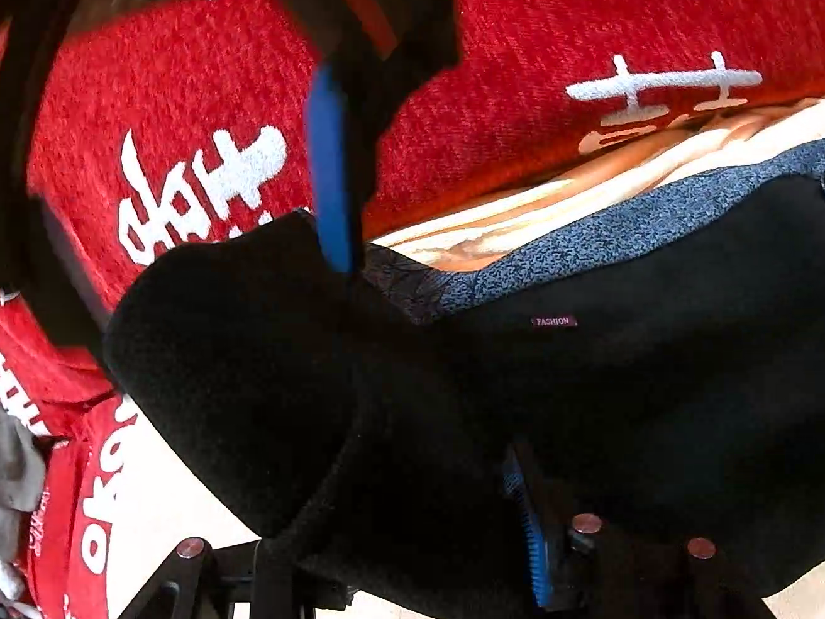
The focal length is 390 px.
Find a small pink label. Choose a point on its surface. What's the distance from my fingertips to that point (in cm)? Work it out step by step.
Where the fingertips would meet: at (443, 448), depth ~ 13.1 cm
Small pink label: at (566, 319), depth ~ 18.3 cm
Forward = object depth - fingertip depth = 18.3 - 13.1 = 5.2 cm
Right of the fingertips ~ 6.0 cm
Down from the fingertips ~ -4.9 cm
Distance = sqrt(forward**2 + right**2 + down**2) = sqrt(5.2**2 + 6.0**2 + (-4.9)**2) = 9.3 cm
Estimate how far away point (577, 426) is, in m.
0.159
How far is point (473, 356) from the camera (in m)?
0.193
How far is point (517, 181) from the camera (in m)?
0.240
